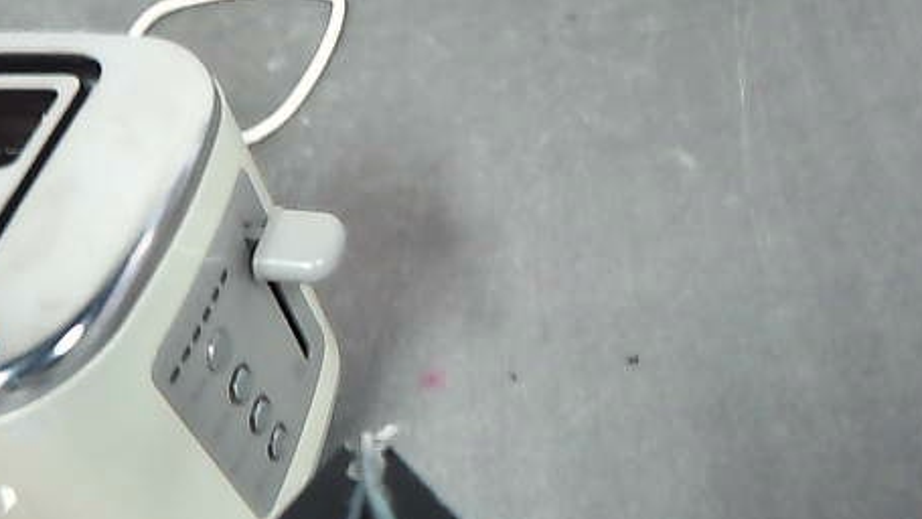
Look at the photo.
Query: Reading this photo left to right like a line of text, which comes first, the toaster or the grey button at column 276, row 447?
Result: the toaster
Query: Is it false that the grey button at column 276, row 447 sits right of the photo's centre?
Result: yes
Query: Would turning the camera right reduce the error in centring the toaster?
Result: no
